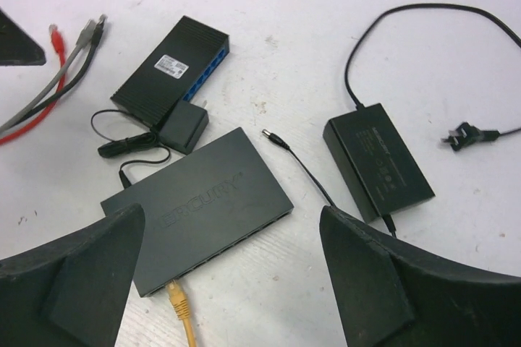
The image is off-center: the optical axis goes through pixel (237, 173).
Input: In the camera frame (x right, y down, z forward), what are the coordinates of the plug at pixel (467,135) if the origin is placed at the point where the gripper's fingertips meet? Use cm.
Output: (23.3, -5.6, 16.2)
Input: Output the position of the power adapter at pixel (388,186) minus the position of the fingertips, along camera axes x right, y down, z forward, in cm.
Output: (13.8, -0.7, 13.1)
